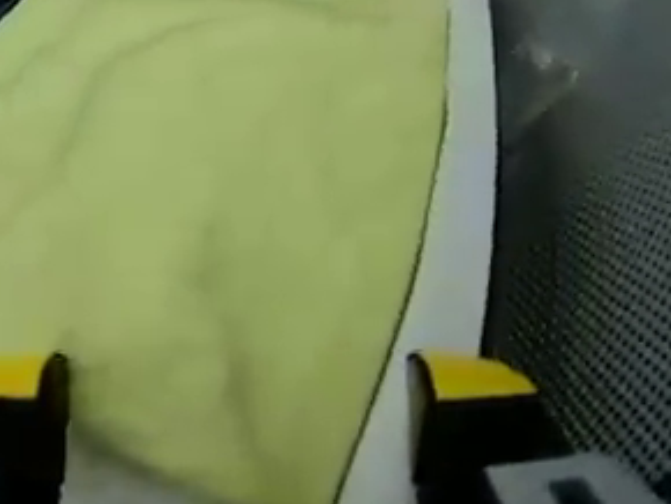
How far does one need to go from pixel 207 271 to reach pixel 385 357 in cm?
5.8

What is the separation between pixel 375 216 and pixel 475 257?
37 mm

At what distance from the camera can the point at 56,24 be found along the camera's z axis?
0.647 ft

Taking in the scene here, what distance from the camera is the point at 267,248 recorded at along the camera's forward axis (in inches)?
5.89

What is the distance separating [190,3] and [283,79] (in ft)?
0.255

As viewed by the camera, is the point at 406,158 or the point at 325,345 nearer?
the point at 325,345

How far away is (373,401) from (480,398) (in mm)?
38

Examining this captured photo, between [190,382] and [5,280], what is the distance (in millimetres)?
68

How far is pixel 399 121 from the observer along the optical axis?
0.187 m

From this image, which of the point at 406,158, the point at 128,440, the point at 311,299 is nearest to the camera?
the point at 128,440

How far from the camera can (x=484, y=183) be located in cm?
17.9

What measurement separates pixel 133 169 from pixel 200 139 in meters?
0.027

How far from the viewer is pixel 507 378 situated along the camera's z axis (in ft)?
0.354

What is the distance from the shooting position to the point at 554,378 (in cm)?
14.1

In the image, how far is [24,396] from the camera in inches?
3.20

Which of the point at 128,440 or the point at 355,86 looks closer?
the point at 128,440

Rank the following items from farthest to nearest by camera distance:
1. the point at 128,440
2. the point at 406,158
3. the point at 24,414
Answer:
the point at 406,158 > the point at 128,440 > the point at 24,414

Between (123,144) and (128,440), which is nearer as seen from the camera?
(128,440)

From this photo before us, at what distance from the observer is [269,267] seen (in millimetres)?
147

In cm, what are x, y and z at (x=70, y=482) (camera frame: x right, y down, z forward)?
(-6.4, 6.4, 10.4)

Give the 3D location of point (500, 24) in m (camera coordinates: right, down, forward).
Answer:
(0.105, -0.128, 0.257)

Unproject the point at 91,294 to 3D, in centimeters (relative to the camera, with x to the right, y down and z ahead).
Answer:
(-7.1, 1.5, 13.2)

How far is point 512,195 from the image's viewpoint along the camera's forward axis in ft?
0.604
